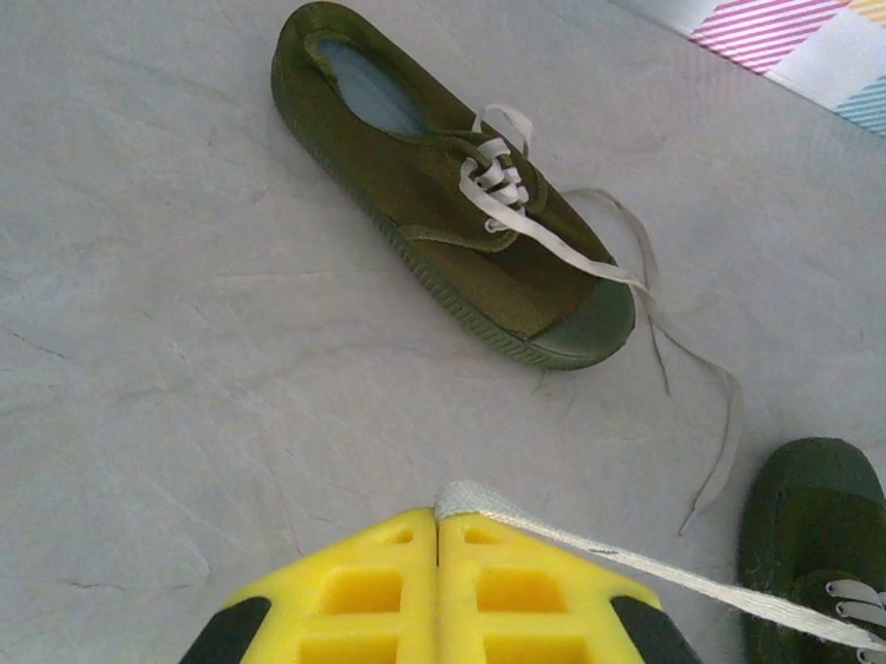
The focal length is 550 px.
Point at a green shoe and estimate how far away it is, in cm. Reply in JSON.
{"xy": [389, 132], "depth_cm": 29.8}
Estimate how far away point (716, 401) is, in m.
0.38
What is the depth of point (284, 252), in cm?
30.3
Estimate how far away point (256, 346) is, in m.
0.28
